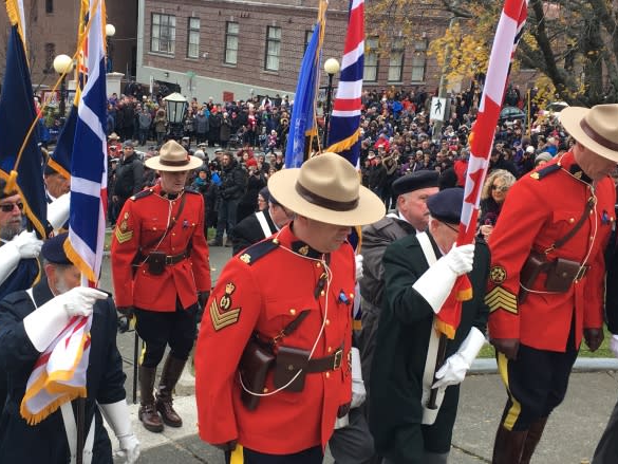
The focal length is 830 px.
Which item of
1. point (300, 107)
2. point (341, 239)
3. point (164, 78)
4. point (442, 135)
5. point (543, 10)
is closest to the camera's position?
point (341, 239)

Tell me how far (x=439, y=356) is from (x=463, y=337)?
225 mm

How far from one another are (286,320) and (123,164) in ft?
36.9

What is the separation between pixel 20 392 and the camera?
3.66m

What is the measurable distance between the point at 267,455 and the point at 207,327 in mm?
631

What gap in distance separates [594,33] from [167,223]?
30.3ft

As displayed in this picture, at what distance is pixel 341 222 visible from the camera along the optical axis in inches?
135

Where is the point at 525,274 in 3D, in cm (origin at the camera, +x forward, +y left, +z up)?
(479, -123, -24)

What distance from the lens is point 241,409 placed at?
3.69 metres

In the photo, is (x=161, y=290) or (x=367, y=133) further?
(x=367, y=133)

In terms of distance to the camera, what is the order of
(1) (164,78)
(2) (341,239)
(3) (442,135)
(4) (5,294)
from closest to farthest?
(2) (341,239) < (4) (5,294) < (3) (442,135) < (1) (164,78)

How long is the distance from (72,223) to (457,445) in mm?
3390

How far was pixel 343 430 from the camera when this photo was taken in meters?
4.08

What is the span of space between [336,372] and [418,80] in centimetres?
4109

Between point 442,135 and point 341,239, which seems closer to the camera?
point 341,239

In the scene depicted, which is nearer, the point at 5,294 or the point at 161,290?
the point at 5,294

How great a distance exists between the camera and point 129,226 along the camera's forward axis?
613 cm

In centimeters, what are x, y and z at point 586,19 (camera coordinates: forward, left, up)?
(1265, -418, 319)

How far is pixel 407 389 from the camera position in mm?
4111

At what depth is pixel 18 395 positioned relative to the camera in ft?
12.0

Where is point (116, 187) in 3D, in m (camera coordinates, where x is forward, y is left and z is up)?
(14.01, 3.26, 0.75)

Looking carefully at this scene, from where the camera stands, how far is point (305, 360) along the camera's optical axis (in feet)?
11.9

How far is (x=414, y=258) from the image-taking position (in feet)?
13.4
